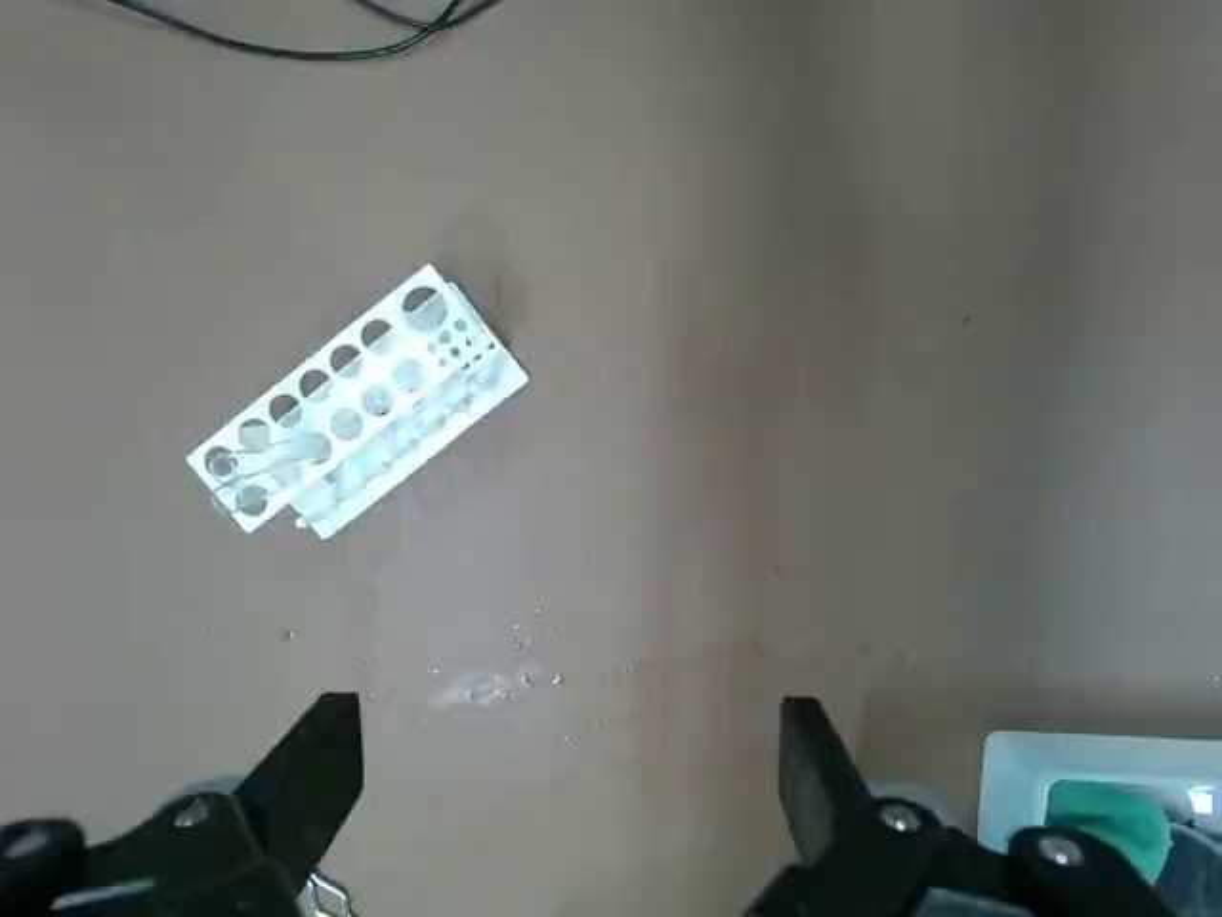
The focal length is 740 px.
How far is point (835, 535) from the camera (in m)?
0.631
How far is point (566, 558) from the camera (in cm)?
63.0
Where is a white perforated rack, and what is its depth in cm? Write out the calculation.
Position in the image: (392, 390)
Edges: (232, 515), (481, 319)
Size in pixels = √((481 − 232)² + (515 − 319)²) = 317 px
Real size ≈ 22.6 cm
Depth = focal length × real size / size in pixels = 740 × 22.6 / 317 = 52.8 cm
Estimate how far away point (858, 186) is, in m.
0.597
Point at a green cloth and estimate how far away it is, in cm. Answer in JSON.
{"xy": [1127, 820], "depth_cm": 61.8}
